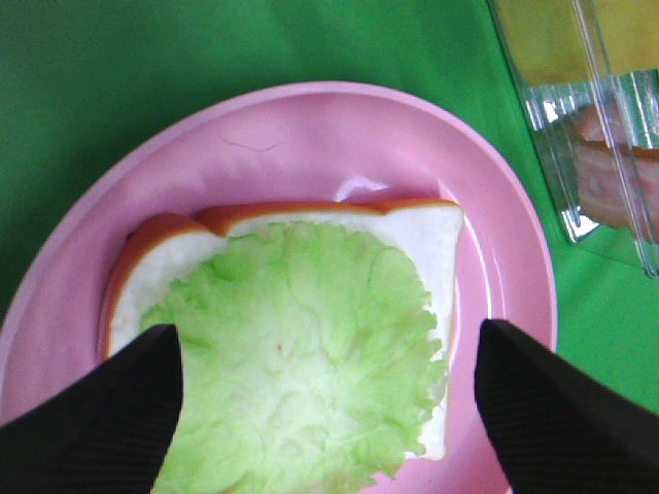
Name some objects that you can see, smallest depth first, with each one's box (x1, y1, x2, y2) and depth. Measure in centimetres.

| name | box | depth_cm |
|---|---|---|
| white bread slice | [100, 199, 462, 460] | 15.4 |
| green lettuce leaf | [142, 222, 445, 494] | 17.3 |
| pink plate | [0, 82, 557, 494] | 18.2 |
| clear plastic container | [490, 0, 659, 279] | 20.3 |

